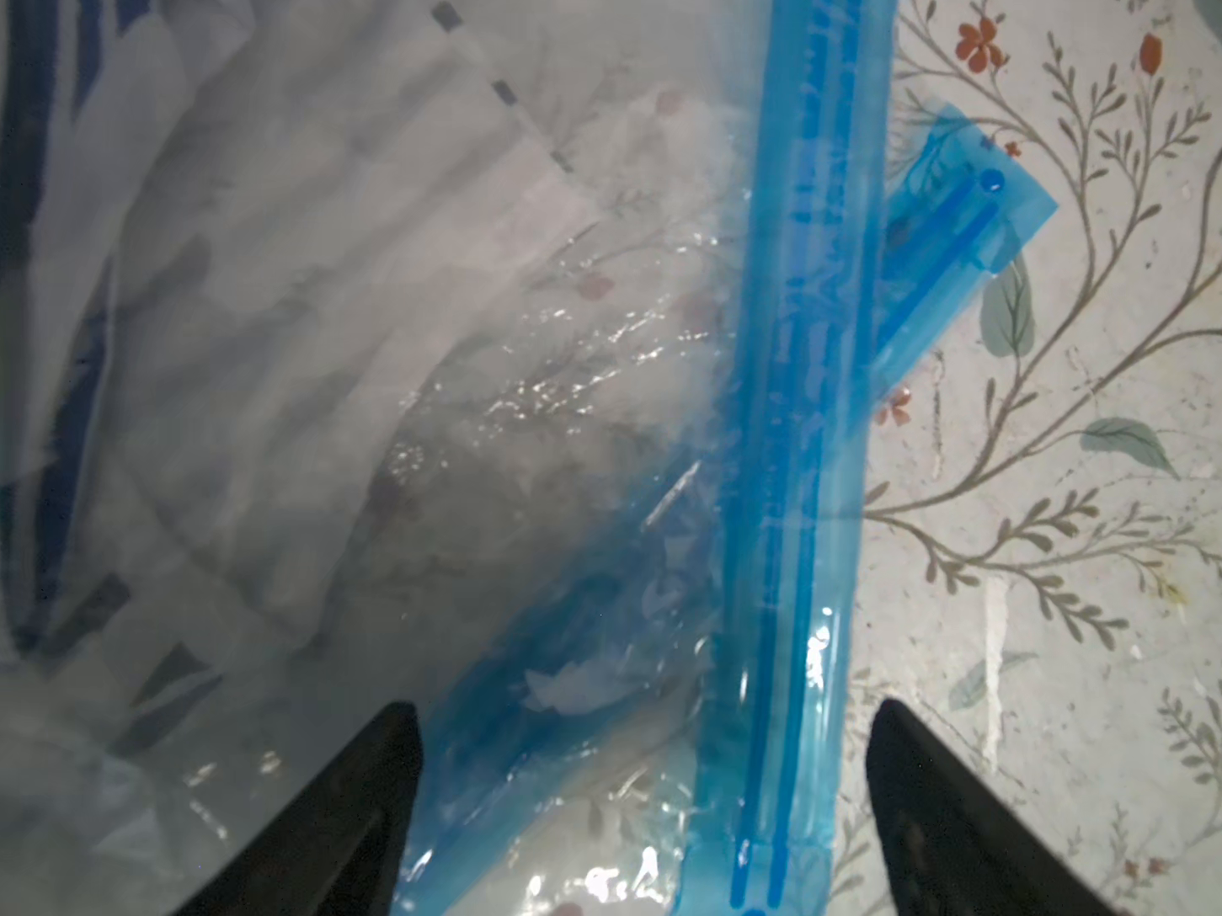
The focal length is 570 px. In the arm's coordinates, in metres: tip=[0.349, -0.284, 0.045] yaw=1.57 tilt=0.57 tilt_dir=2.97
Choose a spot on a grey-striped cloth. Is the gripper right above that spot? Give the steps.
Grey-striped cloth: pixel (31, 29)
Spot straight below the gripper: (627, 670)
Gap right in the picture ≈ -0.111 m
Gap up in the picture ≈ 0.115 m
Picture right, in the arm's axes = (cos(yaw), sin(yaw)) = (cos(1.57), sin(1.57)) = (0.001, 1.000)
Picture up, in the arm's axes = (-sin(yaw), cos(yaw)) = (-1.000, 0.001)
Move = gap right · picture right + gap up · picture up = -0.111 · (0.001, 1.000) + 0.115 · (-1.000, 0.001) = (-0.115, -0.111) m
New position = tip + move = (0.349, -0.284) + (-0.115, -0.111) = (0.234, -0.395) m
Length of the move = √((-0.115)² + (-0.111)²) = 0.160 m
Lined up (within 0.02 m)? 0.160 ≥ 0.02, so no
